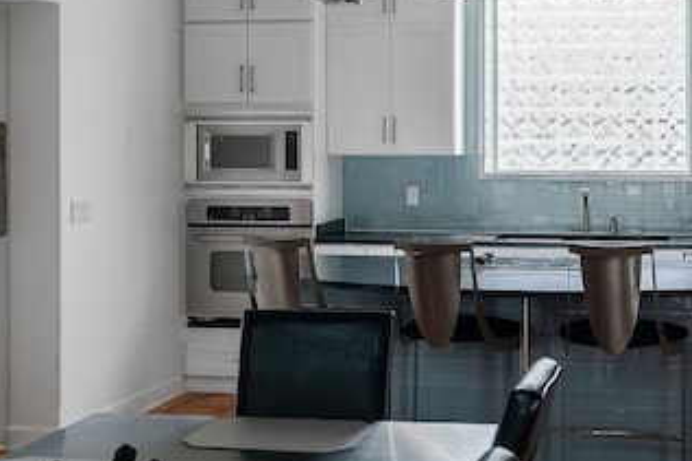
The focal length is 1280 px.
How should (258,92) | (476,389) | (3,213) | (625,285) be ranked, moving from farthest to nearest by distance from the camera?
1. (258,92)
2. (3,213)
3. (476,389)
4. (625,285)

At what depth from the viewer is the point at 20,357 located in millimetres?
5873

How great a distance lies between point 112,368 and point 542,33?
301cm

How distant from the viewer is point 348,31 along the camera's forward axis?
695cm

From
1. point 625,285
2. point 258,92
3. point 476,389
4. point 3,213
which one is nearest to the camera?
point 625,285

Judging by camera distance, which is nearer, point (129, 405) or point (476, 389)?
point (476, 389)

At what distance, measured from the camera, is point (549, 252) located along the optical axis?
6.53 metres

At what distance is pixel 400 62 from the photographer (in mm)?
6888

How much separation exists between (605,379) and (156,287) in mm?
2836

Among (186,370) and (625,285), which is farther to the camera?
(186,370)

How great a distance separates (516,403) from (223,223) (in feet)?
15.8

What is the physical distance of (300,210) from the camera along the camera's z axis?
685 centimetres

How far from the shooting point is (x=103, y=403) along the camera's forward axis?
6252 mm

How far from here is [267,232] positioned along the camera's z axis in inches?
271

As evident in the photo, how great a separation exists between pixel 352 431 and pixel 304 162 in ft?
13.1

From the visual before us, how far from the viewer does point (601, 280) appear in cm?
410

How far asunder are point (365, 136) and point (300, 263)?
2374 mm

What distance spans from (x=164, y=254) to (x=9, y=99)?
4.56 ft

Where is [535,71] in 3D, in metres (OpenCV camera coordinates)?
(1.09, -0.92, 7.28)

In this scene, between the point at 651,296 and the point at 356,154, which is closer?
the point at 651,296

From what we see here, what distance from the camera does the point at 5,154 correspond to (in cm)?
579

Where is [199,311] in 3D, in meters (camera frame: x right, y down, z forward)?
(-0.78, 0.43, 7.04)

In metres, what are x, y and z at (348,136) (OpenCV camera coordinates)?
(0.01, -0.51, 6.97)
